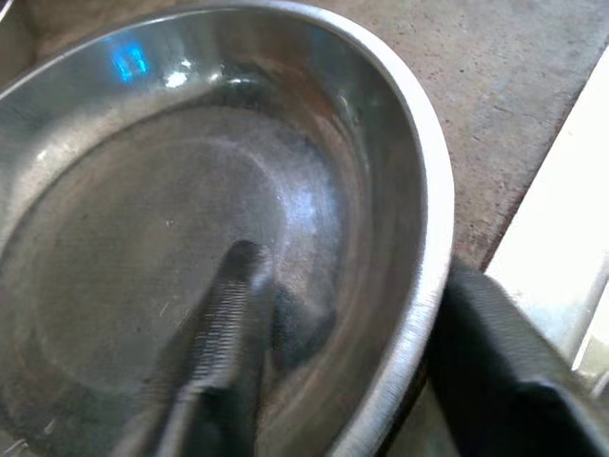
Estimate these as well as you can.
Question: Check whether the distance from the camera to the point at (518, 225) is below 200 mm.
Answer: Yes.

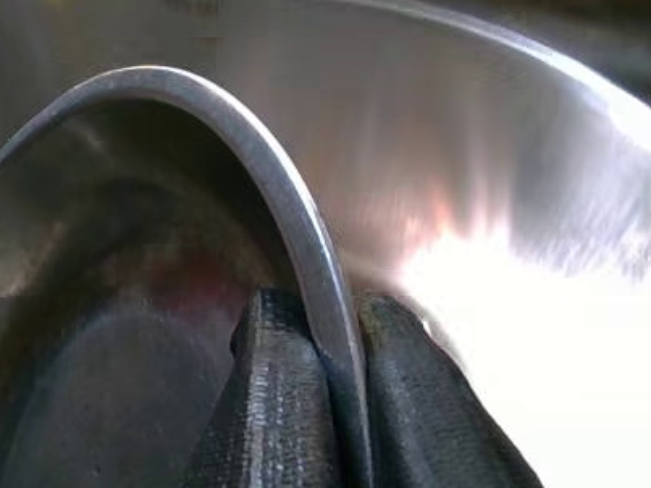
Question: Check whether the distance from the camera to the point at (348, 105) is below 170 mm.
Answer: No.

